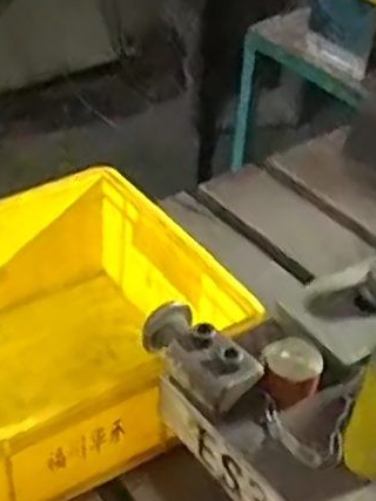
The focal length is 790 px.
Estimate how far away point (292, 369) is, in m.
0.546
